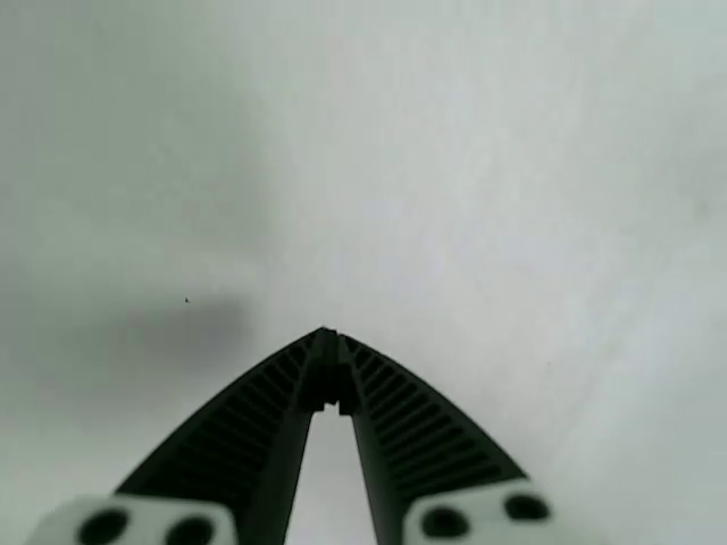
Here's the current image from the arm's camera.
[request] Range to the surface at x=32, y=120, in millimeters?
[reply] 123
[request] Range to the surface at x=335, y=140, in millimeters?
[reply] 130
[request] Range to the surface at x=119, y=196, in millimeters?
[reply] 134
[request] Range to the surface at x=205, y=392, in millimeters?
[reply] 169
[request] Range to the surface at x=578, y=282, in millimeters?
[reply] 156
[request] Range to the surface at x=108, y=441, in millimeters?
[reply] 178
